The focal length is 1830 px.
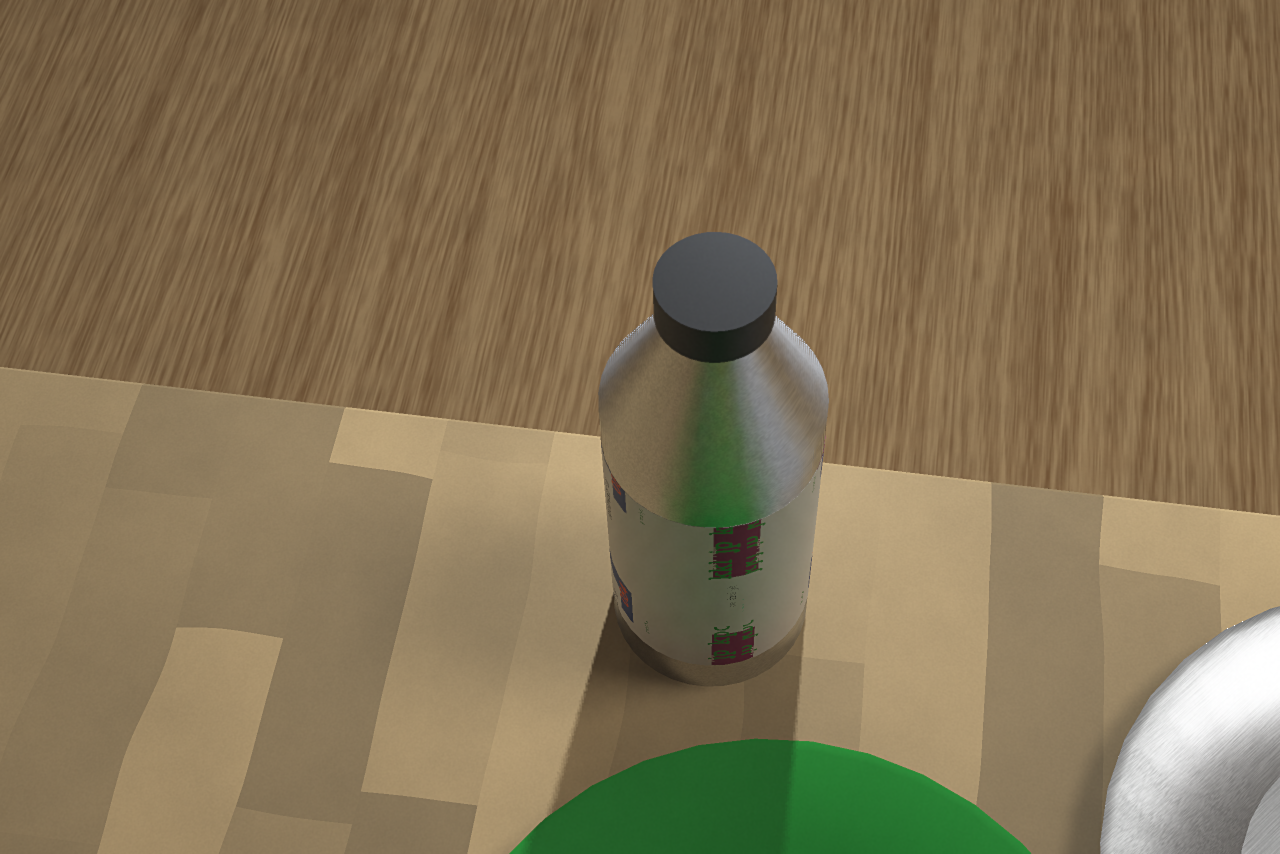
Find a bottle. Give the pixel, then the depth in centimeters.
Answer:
(712, 467), 46.0 centimeters

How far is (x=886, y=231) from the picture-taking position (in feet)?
5.71

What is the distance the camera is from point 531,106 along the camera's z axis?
1.84 metres

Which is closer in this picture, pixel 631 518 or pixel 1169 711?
pixel 631 518

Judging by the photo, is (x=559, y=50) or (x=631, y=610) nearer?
(x=631, y=610)

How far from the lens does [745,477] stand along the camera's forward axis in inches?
18.21

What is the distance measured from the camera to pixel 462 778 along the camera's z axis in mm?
546

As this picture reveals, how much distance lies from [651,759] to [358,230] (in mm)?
1294

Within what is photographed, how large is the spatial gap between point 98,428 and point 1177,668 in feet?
1.17

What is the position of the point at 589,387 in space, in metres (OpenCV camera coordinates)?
(-0.046, -0.036, 1.651)

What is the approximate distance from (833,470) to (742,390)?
15.7cm

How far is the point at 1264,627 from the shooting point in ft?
1.80

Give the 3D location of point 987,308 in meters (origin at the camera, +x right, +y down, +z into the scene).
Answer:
(0.320, -0.109, 1.687)

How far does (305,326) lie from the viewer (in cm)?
169.6

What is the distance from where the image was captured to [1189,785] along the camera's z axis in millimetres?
527

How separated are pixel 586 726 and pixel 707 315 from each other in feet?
0.56

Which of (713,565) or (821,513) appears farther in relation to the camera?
(821,513)

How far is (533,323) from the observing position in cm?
169.1
